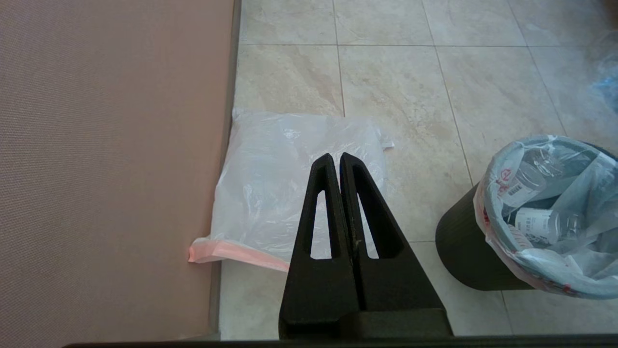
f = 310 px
> What's the depth to the black bin at column 463, row 251, in centimetres? No need to be exact. Digits only.
61
> Need depth of the new bag at column 284, row 179 from the camera. Report lengths in centimetres. No need to be exact. Digits only.
64
> Could you work out the distance between point column 263, row 182 and the black bin at column 463, row 251, in centimetres? No need to be exact. Digits only.
41
> Which is nearest the camera out of point column 254, row 170 and point column 529, row 103?
point column 254, row 170
> what is distance of point column 522, row 21 to the camera
Report lengths in centimetres. No need to be exact. Digits only.
107
> At what distance from the camera does point column 206, row 57 appear, in centimetres? No need to be exact. Digits only.
61
